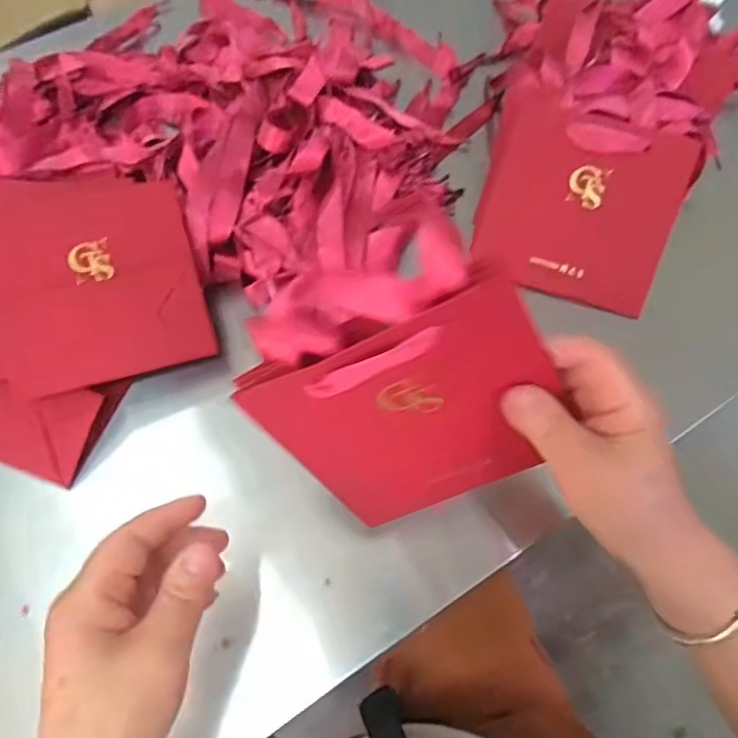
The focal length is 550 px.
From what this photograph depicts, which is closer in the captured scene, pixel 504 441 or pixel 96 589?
pixel 96 589

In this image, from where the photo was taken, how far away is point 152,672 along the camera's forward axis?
0.230m

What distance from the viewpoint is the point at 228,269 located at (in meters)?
0.440

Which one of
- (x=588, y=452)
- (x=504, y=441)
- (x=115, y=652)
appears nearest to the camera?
(x=115, y=652)

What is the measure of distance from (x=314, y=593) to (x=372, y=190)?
0.337 metres

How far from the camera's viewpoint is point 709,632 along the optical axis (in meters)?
0.271

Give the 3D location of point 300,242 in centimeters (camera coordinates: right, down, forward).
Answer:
(-5.5, -10.1, 44.4)

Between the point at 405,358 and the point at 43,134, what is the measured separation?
1.429ft

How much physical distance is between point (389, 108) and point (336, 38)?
88 mm

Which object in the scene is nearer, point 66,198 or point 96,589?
point 96,589

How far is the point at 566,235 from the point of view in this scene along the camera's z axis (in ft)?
1.460

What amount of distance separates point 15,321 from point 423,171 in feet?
1.146

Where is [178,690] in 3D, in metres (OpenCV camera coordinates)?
(-0.081, 0.138, 0.237)

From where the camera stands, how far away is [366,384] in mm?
264

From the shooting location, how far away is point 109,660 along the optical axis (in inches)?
8.84

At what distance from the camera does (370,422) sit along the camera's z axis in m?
0.285

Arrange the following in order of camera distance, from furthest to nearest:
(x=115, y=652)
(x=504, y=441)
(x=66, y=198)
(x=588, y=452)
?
1. (x=66, y=198)
2. (x=504, y=441)
3. (x=588, y=452)
4. (x=115, y=652)

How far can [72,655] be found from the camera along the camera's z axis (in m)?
0.223

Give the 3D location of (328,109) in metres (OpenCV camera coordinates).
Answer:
(-0.035, -0.220, 0.468)

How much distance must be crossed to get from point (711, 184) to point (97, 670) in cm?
65.1

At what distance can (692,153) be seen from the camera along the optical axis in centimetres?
42.2

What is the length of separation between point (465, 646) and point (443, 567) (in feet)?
0.209

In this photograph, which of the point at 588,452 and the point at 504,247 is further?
the point at 504,247
